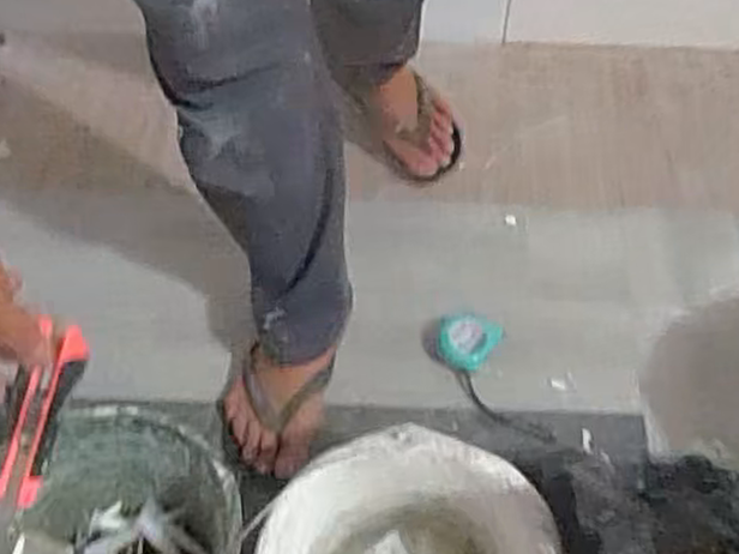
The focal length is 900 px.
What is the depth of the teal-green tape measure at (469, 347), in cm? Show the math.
Edge pixels: (435, 337), (503, 337)
Actual size ≈ 8.0 cm
Size in the image = 503 − 435 = 68 px
Distance = focal length × actual size ÷ size in the image = 900 × 8.0 ÷ 68 = 105.9 cm
